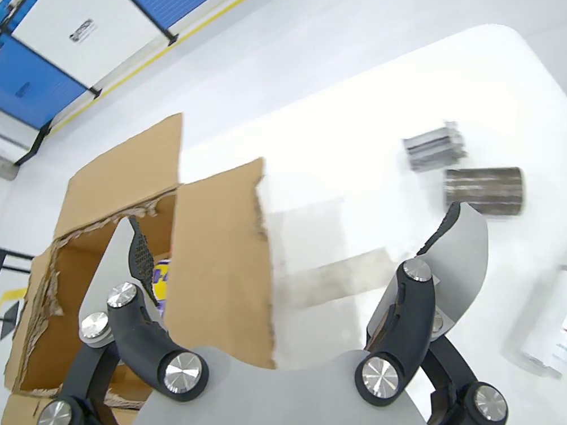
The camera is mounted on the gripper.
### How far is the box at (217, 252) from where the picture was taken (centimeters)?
27 cm or so.

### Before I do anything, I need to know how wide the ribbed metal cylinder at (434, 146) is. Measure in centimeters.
That'd be about 7 cm.

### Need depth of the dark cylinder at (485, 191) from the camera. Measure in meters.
The depth is 0.27 m.

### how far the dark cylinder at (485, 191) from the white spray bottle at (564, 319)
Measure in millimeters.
I'd say 130 mm.

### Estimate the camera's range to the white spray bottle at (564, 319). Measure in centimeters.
Somewhere near 21 cm.

